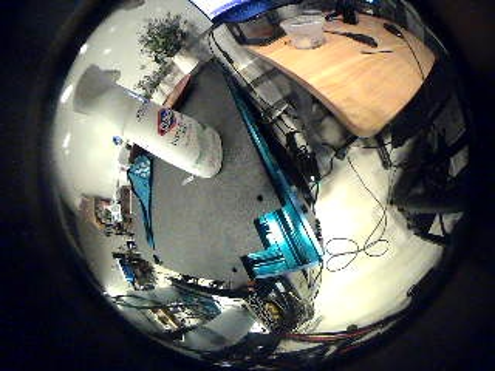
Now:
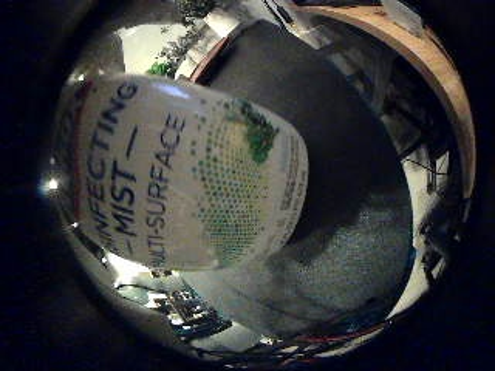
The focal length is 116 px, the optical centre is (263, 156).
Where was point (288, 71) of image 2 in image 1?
[218, 105]
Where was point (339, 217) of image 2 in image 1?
[232, 154]
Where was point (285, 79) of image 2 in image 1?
[217, 109]
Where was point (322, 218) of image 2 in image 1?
[227, 157]
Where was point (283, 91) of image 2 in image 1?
[215, 115]
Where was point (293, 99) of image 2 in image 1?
[218, 118]
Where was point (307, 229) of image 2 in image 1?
[222, 164]
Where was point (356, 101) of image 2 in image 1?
[238, 113]
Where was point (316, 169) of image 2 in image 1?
[224, 141]
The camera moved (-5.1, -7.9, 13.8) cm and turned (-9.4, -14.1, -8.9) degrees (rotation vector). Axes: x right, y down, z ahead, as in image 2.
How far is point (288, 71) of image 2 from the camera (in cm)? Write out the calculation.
Match in image 1: (218, 105)
Lens distortion: too large to triangulate
Depth ≈ 11.5 cm
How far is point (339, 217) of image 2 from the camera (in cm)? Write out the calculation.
Match in image 1: (232, 154)
Lens distortion: too large to triangulate
Depth ≈ 6.2 cm
